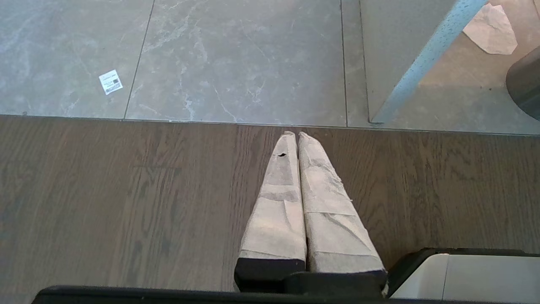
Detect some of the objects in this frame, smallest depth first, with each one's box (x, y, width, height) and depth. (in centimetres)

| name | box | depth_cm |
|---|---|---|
| white paper label | [99, 70, 24, 25] | 82.4 |
| crumpled paper | [463, 3, 55, 51] | 86.4 |

